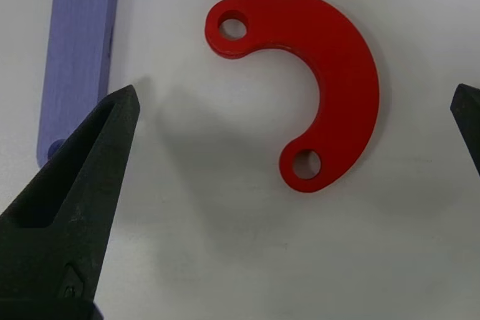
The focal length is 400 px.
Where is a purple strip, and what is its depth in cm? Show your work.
Pixel: (79, 30)
Opposite edges: (48, 37), (112, 44)
Size in the image = √((112 - 48)² + (44 - 37)²) = 64 px
Physical size ≈ 2.0 cm
Distance = focal length · physical size / size in the image = 400 · 2.0 / 64 = 12.5 cm
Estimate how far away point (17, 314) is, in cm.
5.7
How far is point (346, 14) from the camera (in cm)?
13.9
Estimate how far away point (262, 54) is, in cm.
13.7
